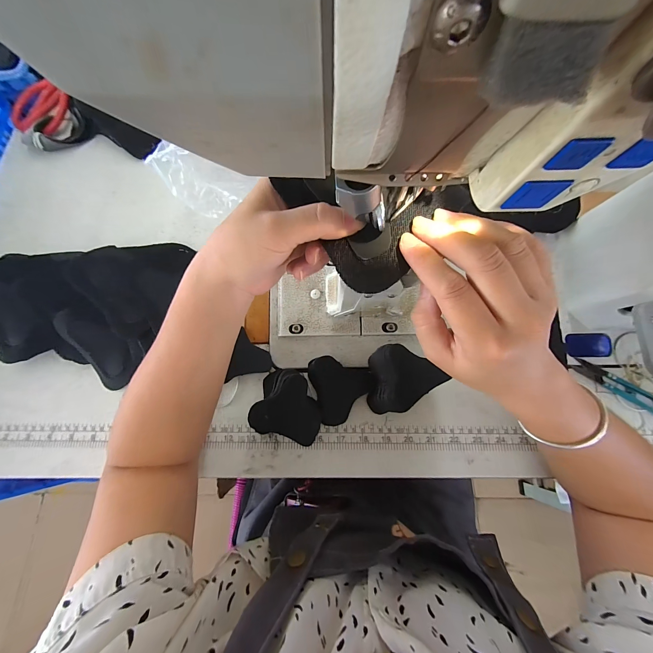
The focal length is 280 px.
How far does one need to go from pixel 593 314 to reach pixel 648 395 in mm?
112

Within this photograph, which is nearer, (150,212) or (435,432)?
(435,432)

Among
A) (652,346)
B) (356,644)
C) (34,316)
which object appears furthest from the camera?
(34,316)

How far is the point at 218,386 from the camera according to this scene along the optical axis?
26.0 cm

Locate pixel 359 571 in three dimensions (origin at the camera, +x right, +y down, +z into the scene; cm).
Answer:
(2.9, 21.2, 24.6)

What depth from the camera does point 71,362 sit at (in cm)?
34.6

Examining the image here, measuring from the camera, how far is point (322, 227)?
162 millimetres

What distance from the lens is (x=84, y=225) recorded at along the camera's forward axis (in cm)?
42.3

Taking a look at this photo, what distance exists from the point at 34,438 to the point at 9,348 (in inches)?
4.26

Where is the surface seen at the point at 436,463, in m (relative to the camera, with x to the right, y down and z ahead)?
(0.122, 0.152, 0.315)

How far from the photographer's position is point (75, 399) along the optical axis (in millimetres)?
338

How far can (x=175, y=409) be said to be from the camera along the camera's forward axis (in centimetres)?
22.5

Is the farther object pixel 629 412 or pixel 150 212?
pixel 150 212

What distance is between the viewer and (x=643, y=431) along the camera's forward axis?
0.324m

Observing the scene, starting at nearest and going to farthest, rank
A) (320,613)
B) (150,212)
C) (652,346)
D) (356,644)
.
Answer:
(356,644) < (320,613) < (652,346) < (150,212)

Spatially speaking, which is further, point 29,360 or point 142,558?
point 29,360

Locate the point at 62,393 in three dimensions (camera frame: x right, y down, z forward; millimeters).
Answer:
(-317, 80, 342)

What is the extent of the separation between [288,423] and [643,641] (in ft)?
0.913

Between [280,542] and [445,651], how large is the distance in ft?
0.515

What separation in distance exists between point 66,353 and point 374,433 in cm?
37.9

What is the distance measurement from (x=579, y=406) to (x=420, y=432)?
0.151 meters

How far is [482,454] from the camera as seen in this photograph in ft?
1.041

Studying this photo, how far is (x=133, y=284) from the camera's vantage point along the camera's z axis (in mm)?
327
